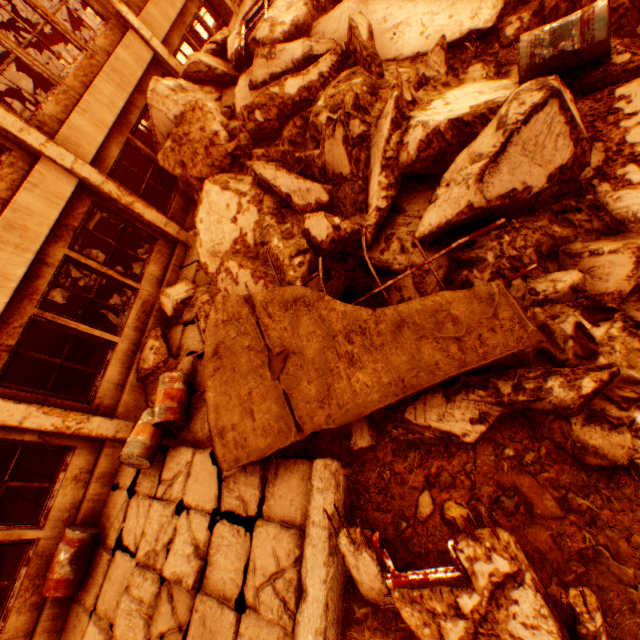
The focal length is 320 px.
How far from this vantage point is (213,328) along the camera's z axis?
4234mm

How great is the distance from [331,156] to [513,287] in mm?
3178

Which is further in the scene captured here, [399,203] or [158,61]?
[158,61]

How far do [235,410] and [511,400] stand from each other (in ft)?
10.0

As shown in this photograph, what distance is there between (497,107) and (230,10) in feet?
45.1

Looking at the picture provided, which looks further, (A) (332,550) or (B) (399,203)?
(B) (399,203)

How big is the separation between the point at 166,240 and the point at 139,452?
17.8 feet

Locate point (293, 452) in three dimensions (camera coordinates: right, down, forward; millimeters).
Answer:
(-358, 1789, 4320)

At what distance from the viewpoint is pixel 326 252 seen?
168 inches

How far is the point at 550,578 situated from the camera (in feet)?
8.35

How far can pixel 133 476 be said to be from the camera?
6.06 meters

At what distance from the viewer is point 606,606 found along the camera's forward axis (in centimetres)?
240

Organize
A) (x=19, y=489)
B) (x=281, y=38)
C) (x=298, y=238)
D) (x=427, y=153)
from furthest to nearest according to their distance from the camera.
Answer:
(x=19, y=489) → (x=281, y=38) → (x=298, y=238) → (x=427, y=153)

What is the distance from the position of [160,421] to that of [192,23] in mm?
12788

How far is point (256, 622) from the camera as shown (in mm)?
3475

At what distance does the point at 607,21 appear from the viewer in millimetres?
3434

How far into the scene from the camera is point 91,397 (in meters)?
6.56

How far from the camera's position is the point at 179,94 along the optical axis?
7367 mm

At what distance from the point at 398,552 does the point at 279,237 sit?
4530 millimetres

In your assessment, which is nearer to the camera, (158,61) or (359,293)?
(359,293)

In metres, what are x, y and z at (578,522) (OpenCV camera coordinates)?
(2.19, 1.72, 2.71)

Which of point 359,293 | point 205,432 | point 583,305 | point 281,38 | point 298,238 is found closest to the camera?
point 583,305

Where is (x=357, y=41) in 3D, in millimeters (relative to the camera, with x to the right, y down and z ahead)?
(637, -4729, 5434)
